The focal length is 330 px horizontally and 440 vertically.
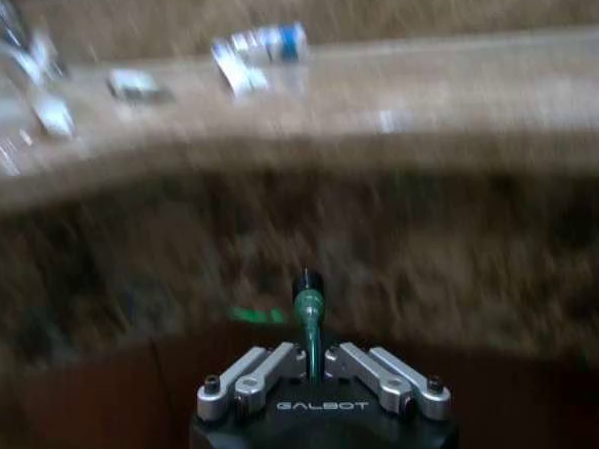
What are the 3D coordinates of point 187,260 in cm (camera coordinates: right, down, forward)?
(-14.2, 3.4, 41.8)

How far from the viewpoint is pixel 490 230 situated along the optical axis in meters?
0.340

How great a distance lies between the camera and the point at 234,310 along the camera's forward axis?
0.447 m

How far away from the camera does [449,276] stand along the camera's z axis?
0.364 metres

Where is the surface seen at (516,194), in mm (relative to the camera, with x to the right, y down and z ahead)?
(209, -21, 321)

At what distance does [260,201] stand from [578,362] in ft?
1.229

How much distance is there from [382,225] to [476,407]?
265 mm

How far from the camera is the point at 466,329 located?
377 millimetres

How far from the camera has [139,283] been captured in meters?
0.412

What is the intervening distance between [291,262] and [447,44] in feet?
1.283

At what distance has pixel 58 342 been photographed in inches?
16.09

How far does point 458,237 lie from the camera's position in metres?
0.349

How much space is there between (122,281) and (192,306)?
0.089 m

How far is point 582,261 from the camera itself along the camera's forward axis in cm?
32.6

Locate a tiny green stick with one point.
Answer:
(308, 316)
